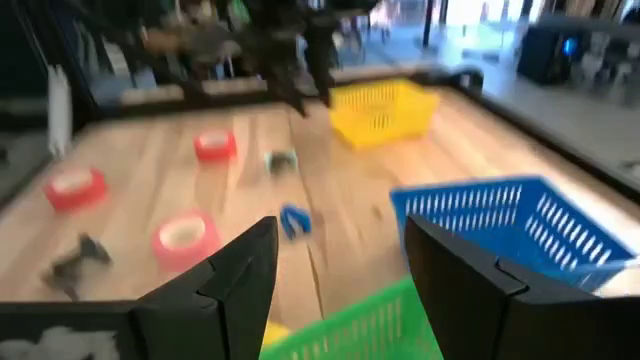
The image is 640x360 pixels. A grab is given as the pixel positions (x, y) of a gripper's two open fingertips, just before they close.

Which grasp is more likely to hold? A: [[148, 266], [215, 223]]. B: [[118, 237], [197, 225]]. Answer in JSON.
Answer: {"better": "A", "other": "finger_hits_object"}

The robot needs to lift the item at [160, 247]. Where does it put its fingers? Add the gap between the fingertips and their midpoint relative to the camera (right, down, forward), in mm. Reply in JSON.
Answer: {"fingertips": [[145, 262], [226, 229]], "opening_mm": 81, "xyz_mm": [-131, 67, 327]}

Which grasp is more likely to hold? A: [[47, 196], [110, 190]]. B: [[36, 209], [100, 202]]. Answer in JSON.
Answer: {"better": "A", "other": "slips"}

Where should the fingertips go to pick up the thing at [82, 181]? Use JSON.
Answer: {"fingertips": [[41, 208], [114, 179]]}

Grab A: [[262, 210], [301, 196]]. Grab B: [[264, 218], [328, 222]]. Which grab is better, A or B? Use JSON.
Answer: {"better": "B", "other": "misses"}

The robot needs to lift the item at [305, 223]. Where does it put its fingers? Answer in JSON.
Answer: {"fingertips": [[275, 228], [315, 214]]}

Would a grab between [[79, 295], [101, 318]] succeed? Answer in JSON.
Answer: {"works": false, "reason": "misses"}

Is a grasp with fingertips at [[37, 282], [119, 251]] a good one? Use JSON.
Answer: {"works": true}

